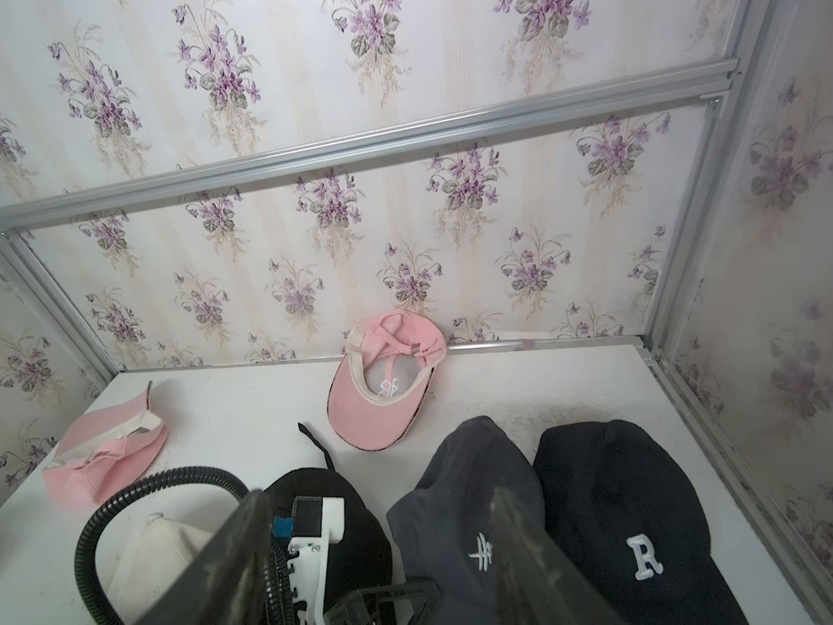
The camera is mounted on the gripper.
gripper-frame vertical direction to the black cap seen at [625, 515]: Down
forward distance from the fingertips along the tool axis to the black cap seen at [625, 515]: 17.4 cm
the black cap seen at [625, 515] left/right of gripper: Right
